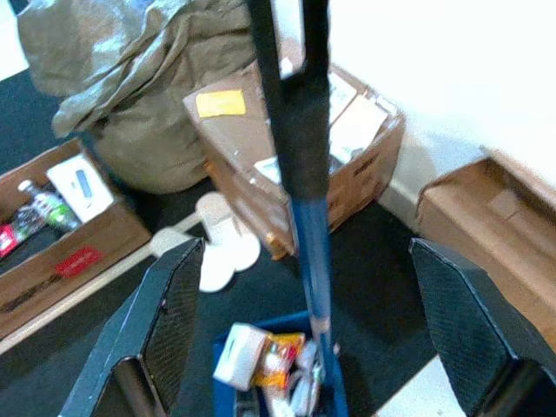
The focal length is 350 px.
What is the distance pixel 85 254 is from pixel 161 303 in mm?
904

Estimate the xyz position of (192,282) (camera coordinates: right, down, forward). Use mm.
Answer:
(-24, 22, 97)

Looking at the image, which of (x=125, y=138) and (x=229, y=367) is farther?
(x=125, y=138)

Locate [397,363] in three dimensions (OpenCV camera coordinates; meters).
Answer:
(0.246, 0.327, 0.717)

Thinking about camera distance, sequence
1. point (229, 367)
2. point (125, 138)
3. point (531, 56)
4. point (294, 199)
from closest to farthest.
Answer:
1. point (294, 199)
2. point (531, 56)
3. point (229, 367)
4. point (125, 138)

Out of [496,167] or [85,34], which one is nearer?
[496,167]

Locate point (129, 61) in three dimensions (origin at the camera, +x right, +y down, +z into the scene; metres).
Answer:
(-0.321, -0.311, 0.760)

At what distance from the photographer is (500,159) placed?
20.76 inches

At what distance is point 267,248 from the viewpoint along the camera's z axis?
89.5 cm

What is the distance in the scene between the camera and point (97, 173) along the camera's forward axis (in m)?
0.93

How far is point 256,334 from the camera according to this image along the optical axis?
0.68m

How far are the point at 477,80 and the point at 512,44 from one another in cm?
7.0

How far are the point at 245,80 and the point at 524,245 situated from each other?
2.023 feet

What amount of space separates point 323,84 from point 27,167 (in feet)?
3.64

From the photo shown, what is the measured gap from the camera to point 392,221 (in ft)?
2.88

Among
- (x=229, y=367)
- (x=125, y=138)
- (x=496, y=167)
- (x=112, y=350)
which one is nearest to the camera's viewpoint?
(x=112, y=350)

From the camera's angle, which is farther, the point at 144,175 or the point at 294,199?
the point at 144,175

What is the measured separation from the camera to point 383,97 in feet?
2.28

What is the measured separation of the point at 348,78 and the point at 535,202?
415 millimetres

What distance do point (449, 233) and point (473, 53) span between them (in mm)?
255

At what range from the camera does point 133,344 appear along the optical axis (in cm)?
6.8

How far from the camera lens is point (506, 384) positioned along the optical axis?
0.226 feet

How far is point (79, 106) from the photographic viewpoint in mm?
754
